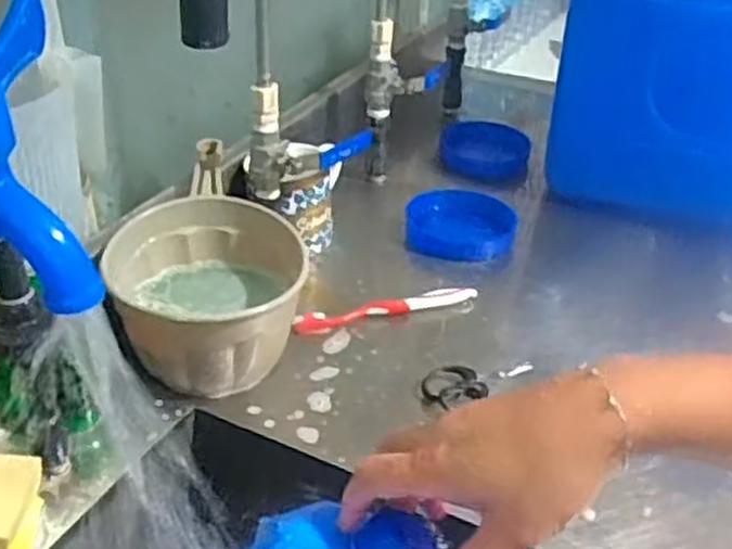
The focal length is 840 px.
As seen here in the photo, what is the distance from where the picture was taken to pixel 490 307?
83.6 cm

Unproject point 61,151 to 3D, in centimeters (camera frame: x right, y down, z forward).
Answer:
(-24.9, -10.1, 68.1)

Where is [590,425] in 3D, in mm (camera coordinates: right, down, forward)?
(95, 64, 357)

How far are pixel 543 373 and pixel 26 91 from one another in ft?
1.681

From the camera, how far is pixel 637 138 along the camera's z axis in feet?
3.055

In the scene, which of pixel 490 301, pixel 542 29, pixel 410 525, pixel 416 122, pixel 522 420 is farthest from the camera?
pixel 542 29

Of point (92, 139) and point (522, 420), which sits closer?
point (522, 420)

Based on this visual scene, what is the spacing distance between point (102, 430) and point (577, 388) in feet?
1.470

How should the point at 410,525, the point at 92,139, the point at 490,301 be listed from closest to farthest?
the point at 410,525 < the point at 92,139 < the point at 490,301

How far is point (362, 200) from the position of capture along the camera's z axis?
3.507 feet

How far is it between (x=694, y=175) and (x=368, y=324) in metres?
0.421

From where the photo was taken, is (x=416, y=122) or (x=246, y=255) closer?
(x=246, y=255)

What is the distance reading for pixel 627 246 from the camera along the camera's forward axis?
37.35 inches

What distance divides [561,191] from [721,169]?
0.177 metres

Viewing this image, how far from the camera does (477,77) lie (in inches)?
53.24

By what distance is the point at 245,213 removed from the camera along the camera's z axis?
0.782 m

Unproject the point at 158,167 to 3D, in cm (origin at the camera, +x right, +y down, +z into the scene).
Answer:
(-23.7, -12.2, 95.3)

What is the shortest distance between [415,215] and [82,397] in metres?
0.423

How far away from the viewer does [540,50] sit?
63.33 inches

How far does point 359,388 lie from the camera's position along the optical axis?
738mm

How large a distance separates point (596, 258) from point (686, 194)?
0.139m

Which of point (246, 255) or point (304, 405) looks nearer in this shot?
point (304, 405)

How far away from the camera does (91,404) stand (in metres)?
0.685
